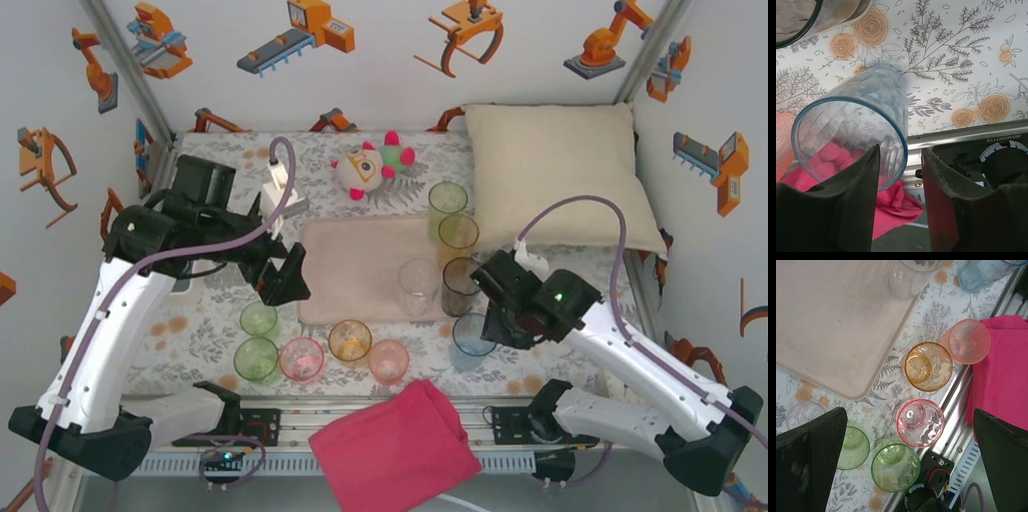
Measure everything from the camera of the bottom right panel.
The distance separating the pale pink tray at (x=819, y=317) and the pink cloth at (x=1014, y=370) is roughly 399mm.
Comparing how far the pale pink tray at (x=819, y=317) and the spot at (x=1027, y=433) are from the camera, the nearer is the spot at (x=1027, y=433).
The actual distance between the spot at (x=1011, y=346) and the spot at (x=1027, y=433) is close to 369mm.
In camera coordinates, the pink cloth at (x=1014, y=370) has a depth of 413mm.
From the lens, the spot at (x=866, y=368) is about 411mm away.
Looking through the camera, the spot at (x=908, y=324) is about 425mm away.
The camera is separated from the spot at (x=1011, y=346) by 407mm.
